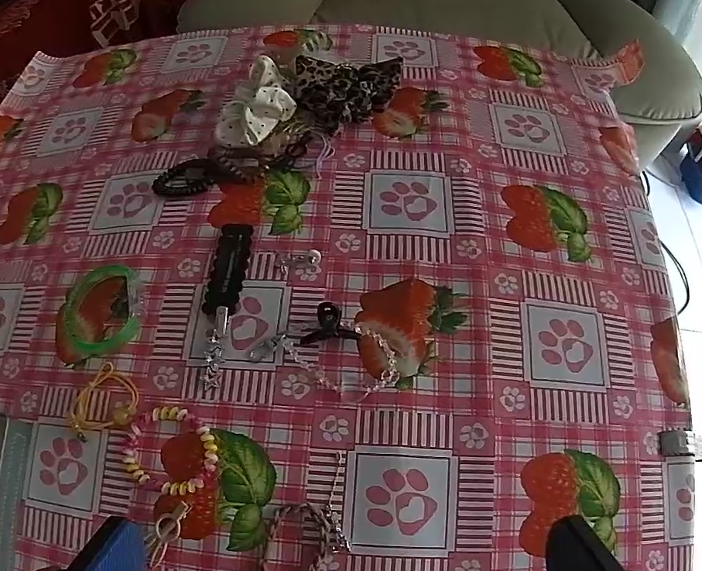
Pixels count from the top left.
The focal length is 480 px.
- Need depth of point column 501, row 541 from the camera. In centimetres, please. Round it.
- 28 centimetres
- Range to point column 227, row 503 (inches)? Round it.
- 11 inches
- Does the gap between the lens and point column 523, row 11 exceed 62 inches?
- no
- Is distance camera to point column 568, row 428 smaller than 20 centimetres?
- no
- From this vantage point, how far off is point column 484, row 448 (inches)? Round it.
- 12 inches
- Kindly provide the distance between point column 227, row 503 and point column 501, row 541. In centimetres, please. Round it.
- 19 centimetres
